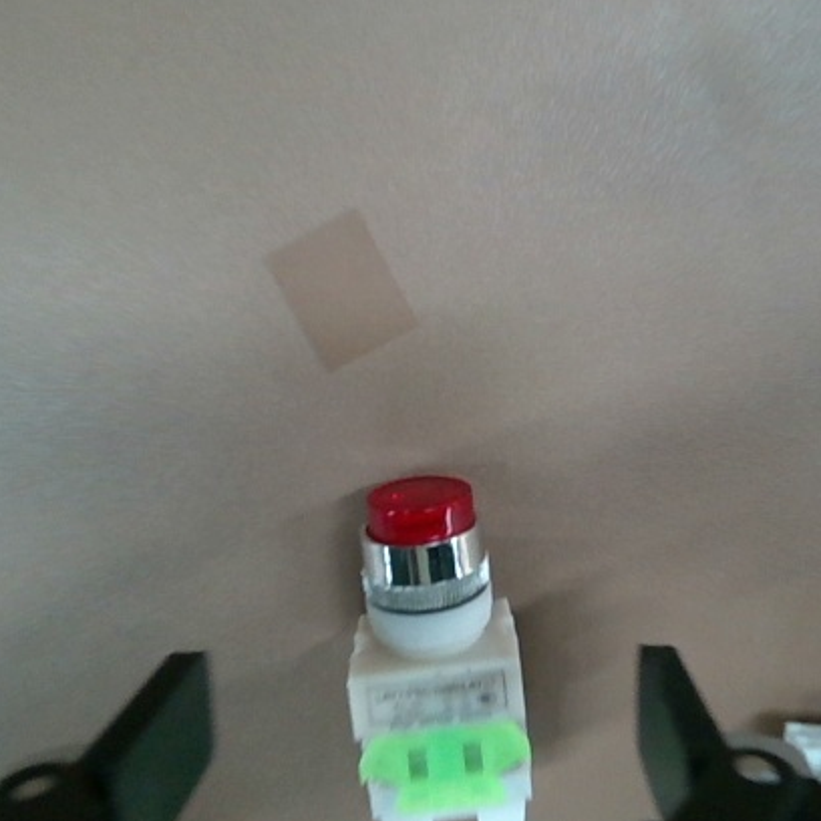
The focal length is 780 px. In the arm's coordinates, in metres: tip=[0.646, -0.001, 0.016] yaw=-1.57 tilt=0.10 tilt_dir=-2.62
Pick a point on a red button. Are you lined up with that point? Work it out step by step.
Red button: at (429, 661)
Spot straight below the gripper: (428, 671)
Gap right in the picture: about 0.000 m
Gap up in the picture: about 0.003 m
Picture right, in the arm's axes = (cos(yaw), sin(yaw)) = (cos(-1.57), sin(-1.57)) = (0.001, -1.000)
Picture up, in the arm's axes = (-sin(yaw), cos(yaw)) = (1.000, 0.001)
Move = gap right * picture right + gap up * picture up = 0.000 * (0.001, -1.000) + 0.003 * (1.000, 0.001) = (0.003, 0.000) m
Goal = tip + move = (0.646, -0.001) + (0.003, 0.000) = (0.649, -0.001) m
Distance to move = sqrt(0.003^2 + 0.000^2) = 0.003 m
Lined up (within 0.02 m)? 0.003 < 0.02, so yes
